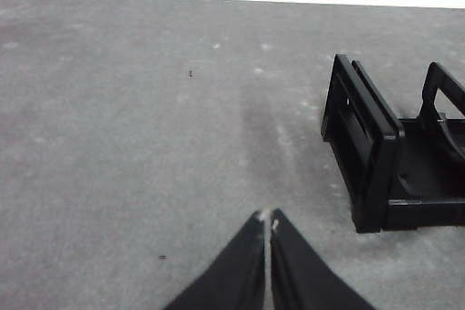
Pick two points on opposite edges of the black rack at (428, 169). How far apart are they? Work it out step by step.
Real size ≈ 12.9 cm
Opposite edges: (437, 63), (437, 225)
Size in the image = 225 - 63 = 162 px
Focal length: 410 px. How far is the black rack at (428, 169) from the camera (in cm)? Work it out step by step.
Distance from the camera = focal length × real size / size in the image = 410 × 12.9 / 162 = 32.6 cm
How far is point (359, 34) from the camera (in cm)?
61.3
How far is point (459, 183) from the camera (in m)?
0.321
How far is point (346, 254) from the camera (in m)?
0.266
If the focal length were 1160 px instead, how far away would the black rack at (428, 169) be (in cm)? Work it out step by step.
Distance from the camera = focal length × real size / size in the image = 1160 × 12.9 / 162 = 92.4 cm
